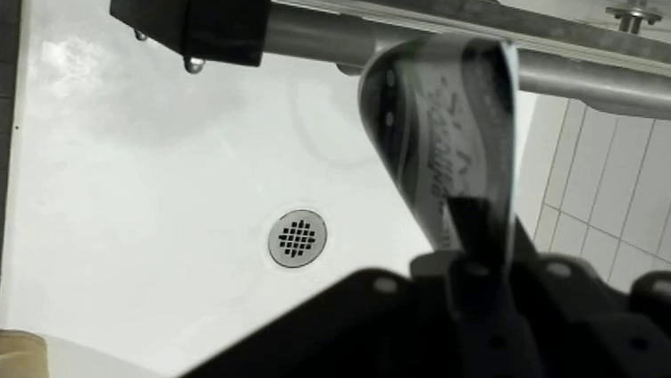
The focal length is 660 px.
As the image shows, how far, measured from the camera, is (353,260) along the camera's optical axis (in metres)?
1.336

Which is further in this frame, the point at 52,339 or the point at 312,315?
the point at 52,339

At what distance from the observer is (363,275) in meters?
0.122

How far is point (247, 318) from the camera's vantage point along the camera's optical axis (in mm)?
1259

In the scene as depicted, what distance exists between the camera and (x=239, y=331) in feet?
4.137

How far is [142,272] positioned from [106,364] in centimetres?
17.4

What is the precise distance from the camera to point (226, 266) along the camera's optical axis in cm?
120.7

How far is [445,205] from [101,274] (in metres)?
1.044

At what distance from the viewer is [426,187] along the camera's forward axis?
164 millimetres

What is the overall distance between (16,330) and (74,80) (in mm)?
409

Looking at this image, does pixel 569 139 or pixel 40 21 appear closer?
pixel 40 21

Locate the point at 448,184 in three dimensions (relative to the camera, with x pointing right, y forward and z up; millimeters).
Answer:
(27, 156, 1)

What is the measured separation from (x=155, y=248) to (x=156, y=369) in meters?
0.232

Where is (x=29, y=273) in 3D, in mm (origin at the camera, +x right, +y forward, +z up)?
(-479, 1053, -131)

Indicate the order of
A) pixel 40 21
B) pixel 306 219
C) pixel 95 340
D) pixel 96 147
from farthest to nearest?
pixel 306 219
pixel 95 340
pixel 96 147
pixel 40 21

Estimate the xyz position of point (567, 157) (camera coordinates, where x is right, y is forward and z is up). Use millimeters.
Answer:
(478, 1326, 65)

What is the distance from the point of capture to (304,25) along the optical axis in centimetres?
32.5

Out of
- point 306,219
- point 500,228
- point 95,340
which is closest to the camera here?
point 500,228

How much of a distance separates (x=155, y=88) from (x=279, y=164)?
0.853ft

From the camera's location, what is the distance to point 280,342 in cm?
10.5

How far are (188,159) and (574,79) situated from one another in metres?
0.822

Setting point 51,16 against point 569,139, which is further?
point 569,139

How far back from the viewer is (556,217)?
1.351m
